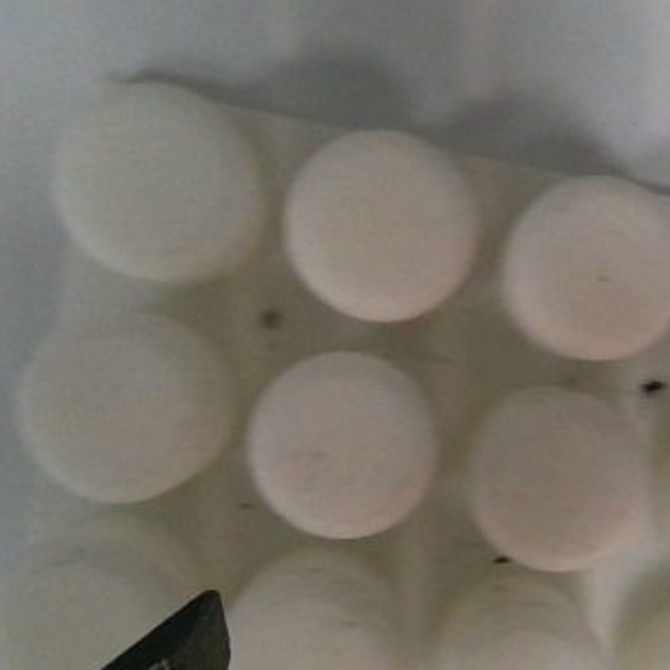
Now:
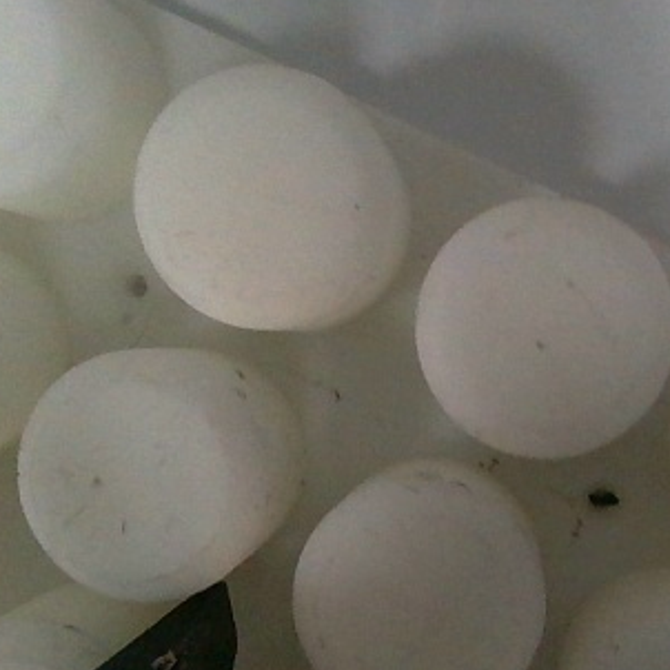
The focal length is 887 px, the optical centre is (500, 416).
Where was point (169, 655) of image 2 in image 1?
on the gripper
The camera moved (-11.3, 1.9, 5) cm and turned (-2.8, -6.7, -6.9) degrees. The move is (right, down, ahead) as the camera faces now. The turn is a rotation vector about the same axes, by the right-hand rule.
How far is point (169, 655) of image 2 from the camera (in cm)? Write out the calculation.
Match in image 1: it moves with the camera, so can't triangulate
Depth by eye ≈ 8.5 cm
